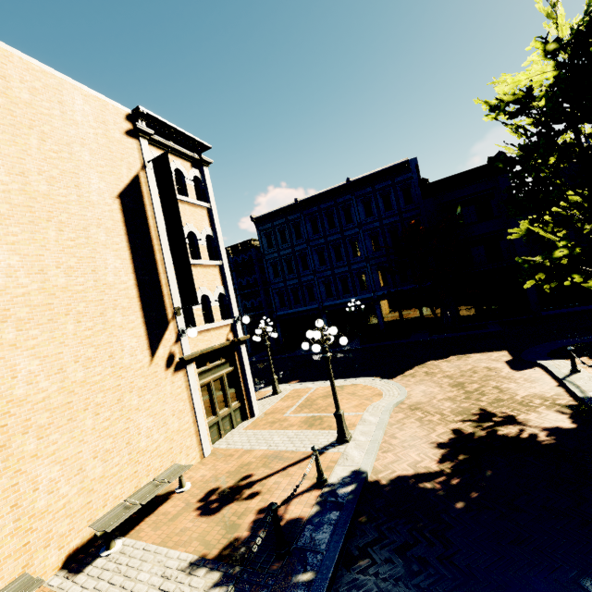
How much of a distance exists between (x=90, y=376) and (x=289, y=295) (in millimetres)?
22178

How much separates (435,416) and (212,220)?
11.2 m

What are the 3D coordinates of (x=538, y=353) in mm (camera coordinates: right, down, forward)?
(10741, 2557, 13094)

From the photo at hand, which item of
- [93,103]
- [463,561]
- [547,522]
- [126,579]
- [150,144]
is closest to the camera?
[463,561]

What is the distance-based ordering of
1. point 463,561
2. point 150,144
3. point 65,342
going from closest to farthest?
point 463,561 < point 65,342 < point 150,144

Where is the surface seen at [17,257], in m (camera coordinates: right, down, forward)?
(-6.09, -0.84, 6.46)

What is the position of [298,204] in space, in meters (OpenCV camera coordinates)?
(0.21, -8.42, 27.36)

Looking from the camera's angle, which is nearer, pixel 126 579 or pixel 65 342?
pixel 126 579

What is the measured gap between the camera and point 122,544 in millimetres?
6438

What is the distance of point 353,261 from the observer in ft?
85.6

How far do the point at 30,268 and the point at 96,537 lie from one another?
5.95 metres

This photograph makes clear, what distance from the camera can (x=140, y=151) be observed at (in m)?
9.96

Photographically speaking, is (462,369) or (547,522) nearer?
(547,522)

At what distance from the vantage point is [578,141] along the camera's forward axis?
8.70m

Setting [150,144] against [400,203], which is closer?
[150,144]

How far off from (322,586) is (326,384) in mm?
10458

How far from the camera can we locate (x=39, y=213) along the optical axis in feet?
23.0

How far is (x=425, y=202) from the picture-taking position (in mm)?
22688

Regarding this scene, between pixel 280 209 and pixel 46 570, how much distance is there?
26.2m

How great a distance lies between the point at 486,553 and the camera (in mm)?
4676

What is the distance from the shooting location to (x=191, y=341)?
34.1 feet

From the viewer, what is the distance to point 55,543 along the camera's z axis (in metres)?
6.09

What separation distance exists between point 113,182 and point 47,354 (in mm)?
5216
